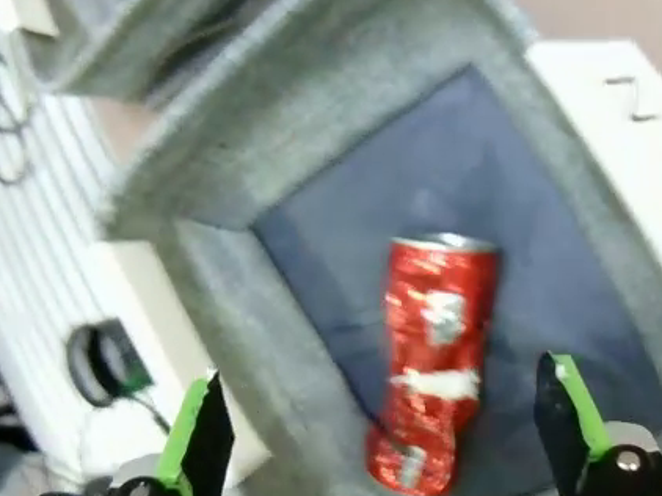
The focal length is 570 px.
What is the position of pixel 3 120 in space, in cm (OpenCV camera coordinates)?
(-42.0, -16.2, 63.9)

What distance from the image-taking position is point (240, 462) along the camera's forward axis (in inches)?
10.78

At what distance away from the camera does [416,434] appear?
0.874 feet

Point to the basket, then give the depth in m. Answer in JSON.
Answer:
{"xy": [312, 98], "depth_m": 0.288}

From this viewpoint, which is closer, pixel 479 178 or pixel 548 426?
pixel 548 426

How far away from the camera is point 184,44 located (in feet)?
0.996

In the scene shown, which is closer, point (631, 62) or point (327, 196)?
point (631, 62)

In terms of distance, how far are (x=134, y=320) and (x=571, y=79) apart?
22.3 cm

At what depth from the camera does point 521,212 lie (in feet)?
0.905

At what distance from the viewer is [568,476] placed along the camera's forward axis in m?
0.110

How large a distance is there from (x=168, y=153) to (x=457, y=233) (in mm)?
151

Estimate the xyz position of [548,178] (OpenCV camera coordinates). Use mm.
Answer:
(107, -35, 268)

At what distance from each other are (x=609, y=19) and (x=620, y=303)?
144 millimetres

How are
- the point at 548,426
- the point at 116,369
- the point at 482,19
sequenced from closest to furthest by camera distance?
the point at 548,426
the point at 482,19
the point at 116,369

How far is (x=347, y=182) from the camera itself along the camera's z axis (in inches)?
12.35

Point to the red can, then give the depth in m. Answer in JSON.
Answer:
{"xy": [438, 347], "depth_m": 0.259}

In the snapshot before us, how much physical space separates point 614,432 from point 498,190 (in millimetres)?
189

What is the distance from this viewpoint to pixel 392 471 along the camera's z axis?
0.272m

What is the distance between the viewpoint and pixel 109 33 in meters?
0.259
